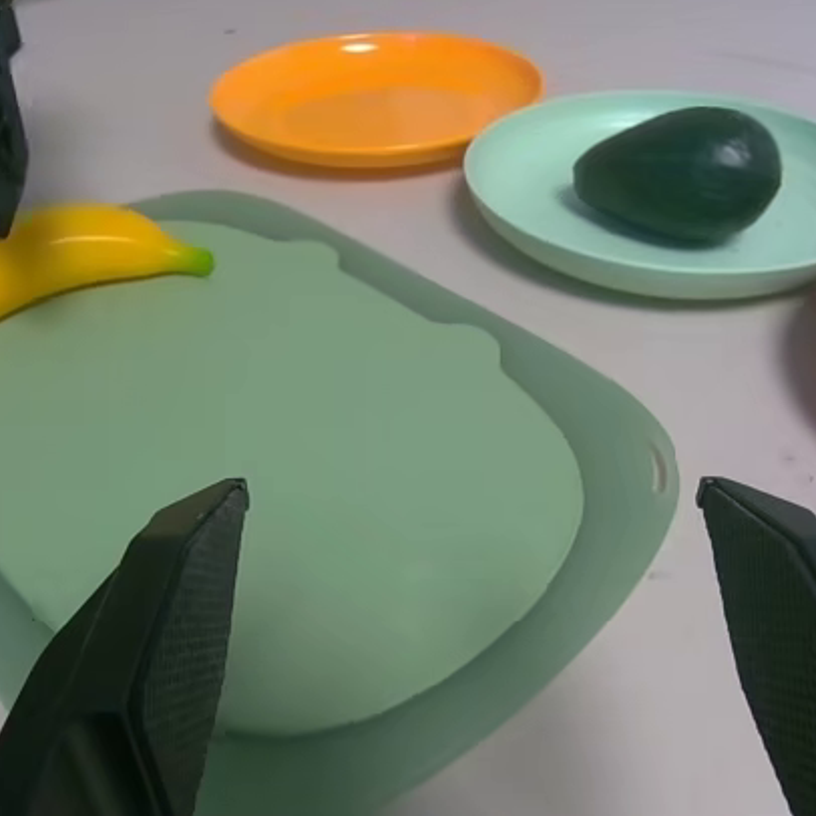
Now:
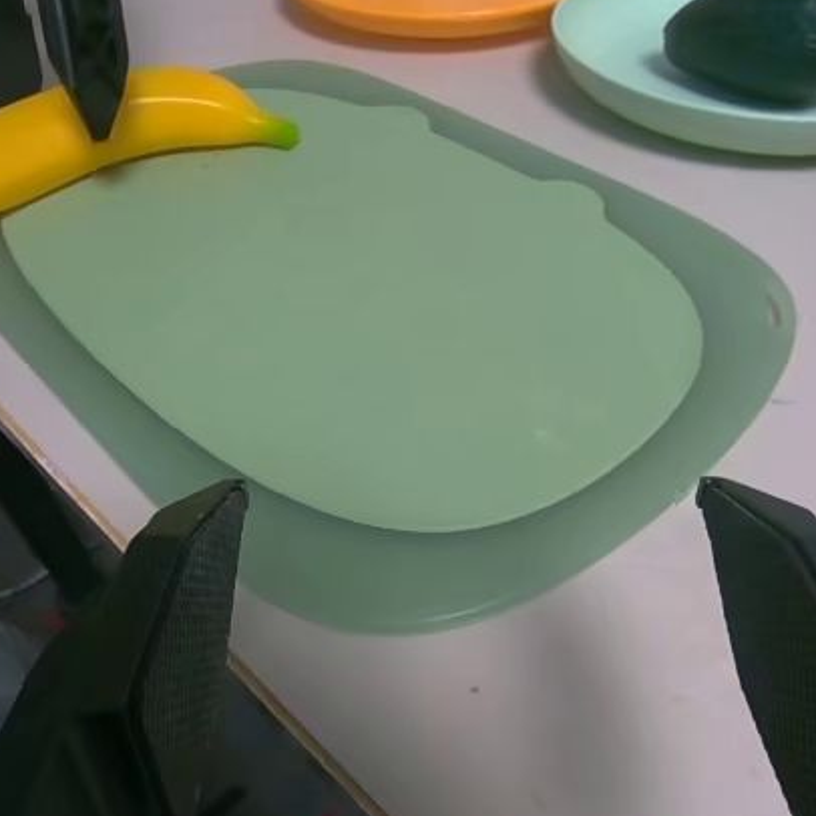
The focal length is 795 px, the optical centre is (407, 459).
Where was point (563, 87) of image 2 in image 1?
[475, 222]
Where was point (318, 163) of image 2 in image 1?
[225, 302]
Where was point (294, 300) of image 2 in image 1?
[179, 456]
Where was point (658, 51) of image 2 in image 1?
[568, 186]
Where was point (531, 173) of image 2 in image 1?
[435, 315]
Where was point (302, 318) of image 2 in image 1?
[184, 476]
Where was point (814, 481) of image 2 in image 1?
[684, 668]
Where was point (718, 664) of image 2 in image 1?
out of view
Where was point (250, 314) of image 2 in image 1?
[132, 471]
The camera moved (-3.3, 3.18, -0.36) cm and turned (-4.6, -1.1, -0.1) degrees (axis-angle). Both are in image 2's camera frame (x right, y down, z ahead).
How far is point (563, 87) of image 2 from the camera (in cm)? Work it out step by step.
Same point in image 1: (475, 222)
Lens distortion: small
Without the rotation = (475, 222) rotated by (4.6, 1.1, 0.1) degrees = (493, 150)
Disparity in x = 493 − 563 = -70 px
Pixels from centre = 493 − 407 = 86 px
Depth = (focal length × move right − pixels from centre × move ahead) / disparity = (795 × (-3.3) − 86 × (-0.36)) / (-70) = (-2623.5 − (-30.96)) / (-70) = -2592.54 / (-70) = 37.0 cm
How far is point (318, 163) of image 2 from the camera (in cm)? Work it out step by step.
Same point in image 1: (225, 302)
Lens distortion: small
Without the rotation = (225, 302) rotated by (4.6, 1.1, 0.1) degrees = (238, 235)
Disparity in x = 238 − 318 = -80 px
Pixels from centre = 238 − 407 = -169 px
Depth = (focal length × move right − pixels from centre × move ahead) / disparity = (795 × (-3.3) − (-169) × (-0.36)) / (-80) = (-2623.5 − 60.84) / (-80) = -2684.34 / (-80) = 33.6 cm
